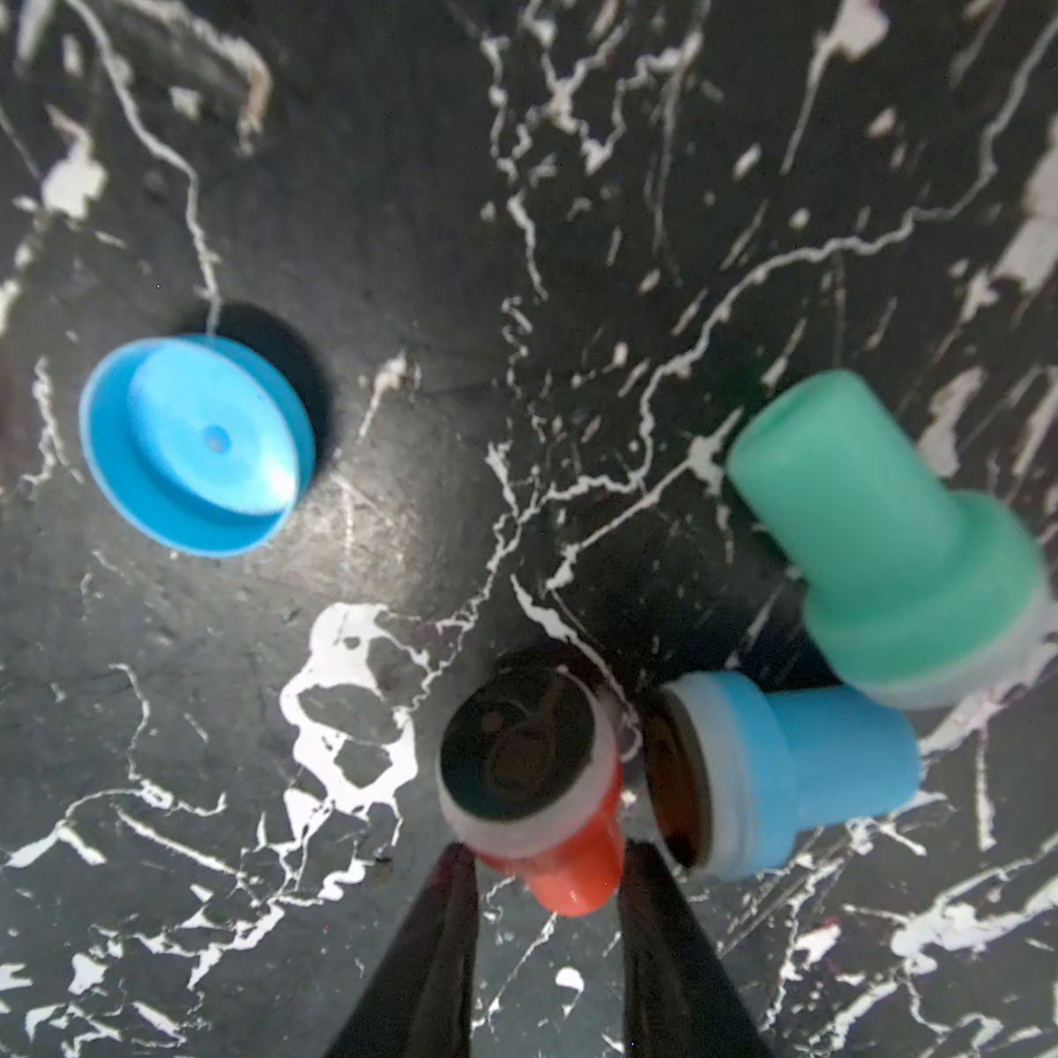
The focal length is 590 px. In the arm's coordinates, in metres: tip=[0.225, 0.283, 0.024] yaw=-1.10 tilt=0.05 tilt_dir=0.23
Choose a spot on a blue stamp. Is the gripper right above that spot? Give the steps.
Blue stamp: pixel (786, 770)
Spot straight below the gripper: (557, 873)
Gap right in the image ≈ 0.031 m
Gap up in the image ≈ 0.026 m
Image right, in the arm's axes = (cos(yaw), sin(yaw)) = (cos(-1.10), sin(-1.10)) = (0.454, -0.891)
Image up, in the arm's axes = (-sin(yaw), cos(yaw)) = (0.891, 0.454)
Move = gap right × image right + gap up × image up = 0.031 × (0.454, -0.891) + 0.026 × (0.891, 0.454) = (0.037, -0.016) m
New position = tip + move = (0.225, 0.283) + (0.037, -0.016) = (0.262, 0.267) m
Distance to move = √(0.037² + (-0.016)²) = 0.040 m
Lined up (within 0.02 m)? 0.040 ≥ 0.02, so no
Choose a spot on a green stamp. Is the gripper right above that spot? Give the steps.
Green stamp: pixel (885, 540)
Spot straight below the gripper: (557, 873)
Gap right in the image ≈ 0.038 m
Gap up in the image ≈ 0.057 m
Image right, in the arm's axes = (cos(yaw), sin(yaw)) = (cos(-1.10), sin(-1.10)) = (0.454, -0.891)
Image up, in the arm's axes = (-sin(yaw), cos(yaw)) = (0.891, 0.454)
Move = gap right × image right + gap up × image up = 0.038 × (0.454, -0.891) + 0.057 × (0.891, 0.454) = (0.068, -0.008) m
New position = tip + move = (0.225, 0.283) + (0.068, -0.008) = (0.293, 0.275) m
Distance to move = √(0.068² + (-0.008)²) = 0.068 m
Lined up (within 0.02 m)? 0.068 ≥ 0.02, so no
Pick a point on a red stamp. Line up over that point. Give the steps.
Red stamp: pixel (528, 796)
Spot straight below the gripper: (557, 873)
Gap right in the image ≈ -0.003 m
Gap up in the image ≈ 0.024 m
Image right, in the arm's axes = (cos(yaw), sin(yaw)) = (cos(-1.10), sin(-1.10)) = (0.454, -0.891)
Image up, in the arm's axes = (-sin(yaw), cos(yaw)) = (0.891, 0.454)
Move = gap right × image right + gap up × image up = -0.003 × (0.454, -0.891) + 0.024 × (0.891, 0.454) = (0.020, 0.014) m
New position = tip + move = (0.225, 0.283) + (0.020, 0.014) = (0.245, 0.297) m
Distance to move = √(0.020² + 0.014²) = 0.024 m
Lined up to begin with (within 0.02 m)? 0.024 ≥ 0.02, so no
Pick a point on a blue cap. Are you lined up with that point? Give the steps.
Blue cap: pixel (200, 443)
Spot straight below the gripper: (557, 873)
Gap right in the image ≈ -0.047 m
Gap up in the image ≈ 0.063 m
Image right, in the arm's axes = (cos(yaw), sin(yaw)) = (cos(-1.10), sin(-1.10)) = (0.454, -0.891)
Image up, in the arm's axes = (-sin(yaw), cos(yaw)) = (0.891, 0.454)
Move = gap right × image right + gap up × image up = -0.047 × (0.454, -0.891) + 0.063 × (0.891, 0.454) = (0.035, 0.070) m
New position = tip + move = (0.225, 0.283) + (0.035, 0.070) = (0.260, 0.353) m
Distance to move = √(0.035² + 0.070²) = 0.078 m
Lined up (within 0.02 m)? 0.078 ≥ 0.02, so no
